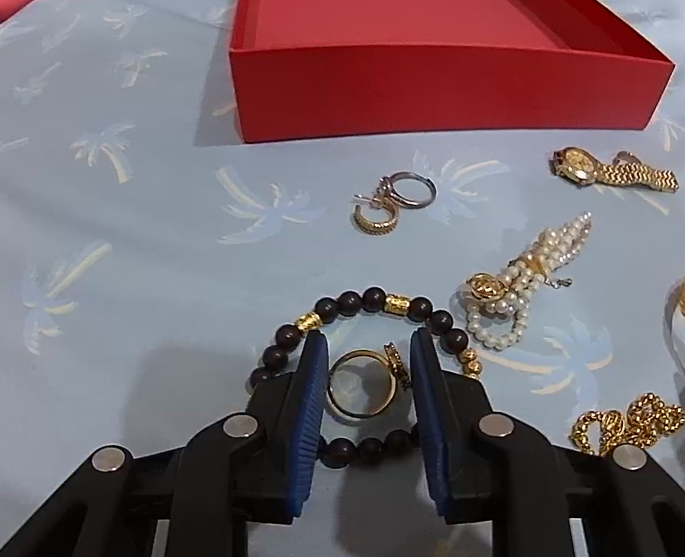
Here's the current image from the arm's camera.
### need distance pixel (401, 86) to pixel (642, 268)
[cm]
My estimate is 13.4 cm.

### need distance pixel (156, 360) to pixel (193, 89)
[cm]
My estimate is 16.6 cm.

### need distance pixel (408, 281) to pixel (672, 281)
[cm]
My estimate is 11.9 cm.

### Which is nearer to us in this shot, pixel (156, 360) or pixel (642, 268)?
pixel (156, 360)

